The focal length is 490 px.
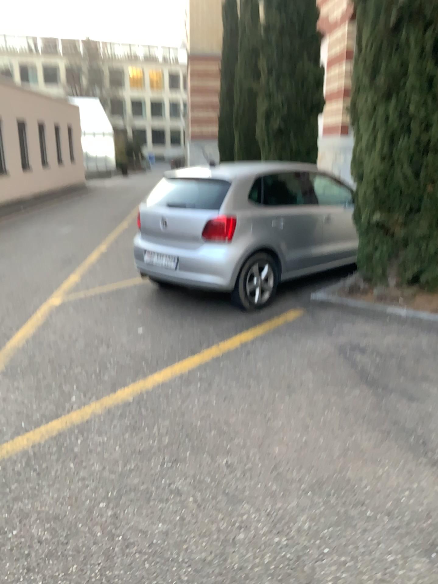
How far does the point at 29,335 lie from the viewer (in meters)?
4.29

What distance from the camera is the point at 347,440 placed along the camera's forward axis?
106 inches

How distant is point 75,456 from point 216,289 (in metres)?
2.33

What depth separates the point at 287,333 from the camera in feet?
13.3

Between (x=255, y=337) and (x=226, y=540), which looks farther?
(x=255, y=337)

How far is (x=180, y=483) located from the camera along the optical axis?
2375 millimetres

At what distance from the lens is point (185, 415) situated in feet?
9.74

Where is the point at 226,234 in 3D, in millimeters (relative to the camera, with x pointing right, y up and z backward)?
(68, 542, -4622)

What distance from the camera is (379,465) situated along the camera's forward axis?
2480 millimetres

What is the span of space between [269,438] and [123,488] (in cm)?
84

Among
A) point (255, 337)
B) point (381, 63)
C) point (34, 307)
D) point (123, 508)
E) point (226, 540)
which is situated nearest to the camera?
point (226, 540)

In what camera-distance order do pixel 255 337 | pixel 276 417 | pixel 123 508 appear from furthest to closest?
pixel 255 337, pixel 276 417, pixel 123 508

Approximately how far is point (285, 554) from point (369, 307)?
289 centimetres

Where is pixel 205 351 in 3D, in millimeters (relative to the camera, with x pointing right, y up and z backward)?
(-102, -449, -3703)

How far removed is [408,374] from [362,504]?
1366 millimetres

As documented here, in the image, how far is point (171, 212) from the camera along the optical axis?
483 centimetres

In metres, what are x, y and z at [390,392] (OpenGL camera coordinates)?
(1.13, -0.66, -3.22)

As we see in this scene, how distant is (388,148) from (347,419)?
2745mm

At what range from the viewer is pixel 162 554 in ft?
6.24

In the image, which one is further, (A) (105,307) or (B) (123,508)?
(A) (105,307)

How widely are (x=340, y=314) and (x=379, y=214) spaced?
1135mm

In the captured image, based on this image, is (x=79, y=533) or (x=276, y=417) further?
(x=276, y=417)

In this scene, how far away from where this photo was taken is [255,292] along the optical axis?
15.5 feet
